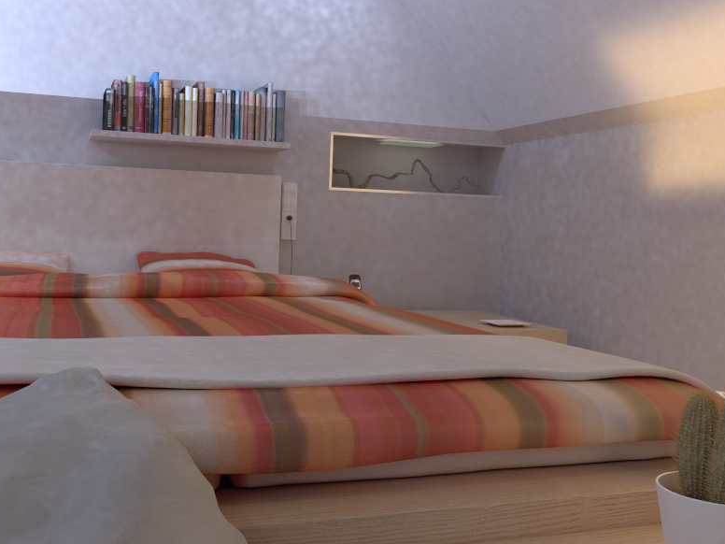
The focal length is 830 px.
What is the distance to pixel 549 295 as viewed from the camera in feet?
13.8

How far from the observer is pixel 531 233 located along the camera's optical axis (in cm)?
437

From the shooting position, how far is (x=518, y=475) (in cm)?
134

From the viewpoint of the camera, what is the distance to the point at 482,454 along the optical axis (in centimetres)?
133

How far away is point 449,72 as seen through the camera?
176 inches

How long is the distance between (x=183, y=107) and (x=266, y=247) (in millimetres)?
778

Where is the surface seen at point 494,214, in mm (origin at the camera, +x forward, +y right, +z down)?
(4622, 733, -320)

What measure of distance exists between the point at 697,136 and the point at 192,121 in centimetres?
217

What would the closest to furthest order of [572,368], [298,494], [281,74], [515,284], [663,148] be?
[298,494]
[572,368]
[663,148]
[281,74]
[515,284]

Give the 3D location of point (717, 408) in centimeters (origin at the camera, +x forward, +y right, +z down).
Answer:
(106, 45, 17)

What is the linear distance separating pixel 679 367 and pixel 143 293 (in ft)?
6.93

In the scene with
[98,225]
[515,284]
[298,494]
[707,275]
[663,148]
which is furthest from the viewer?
[515,284]

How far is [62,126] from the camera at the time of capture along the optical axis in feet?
12.4

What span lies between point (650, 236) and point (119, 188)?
236cm

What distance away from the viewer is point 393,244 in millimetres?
4412

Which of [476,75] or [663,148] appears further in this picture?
[476,75]

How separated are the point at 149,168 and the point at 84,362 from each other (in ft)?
8.65

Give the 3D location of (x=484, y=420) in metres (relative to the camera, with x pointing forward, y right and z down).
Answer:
(1.29, 0.19, 0.23)

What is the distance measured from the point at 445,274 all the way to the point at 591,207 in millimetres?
941

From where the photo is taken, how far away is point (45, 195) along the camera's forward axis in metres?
3.67

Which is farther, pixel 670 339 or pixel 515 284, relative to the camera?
pixel 515 284

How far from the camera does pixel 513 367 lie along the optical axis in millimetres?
1466
